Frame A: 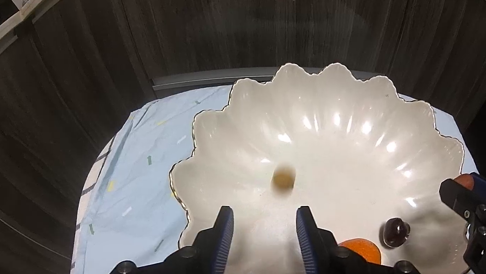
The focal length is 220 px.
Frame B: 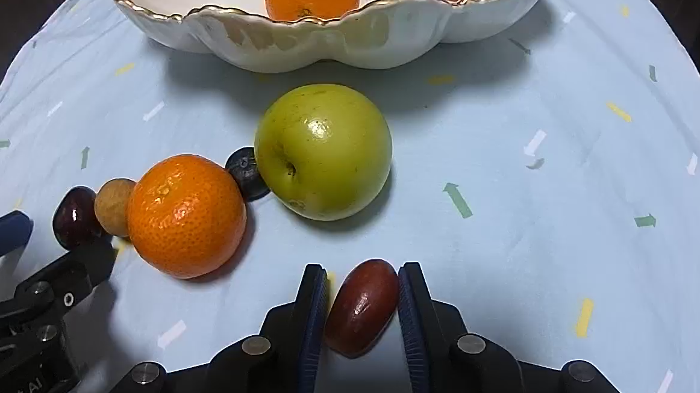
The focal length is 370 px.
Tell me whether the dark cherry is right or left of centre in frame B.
Left

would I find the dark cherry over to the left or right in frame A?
Right

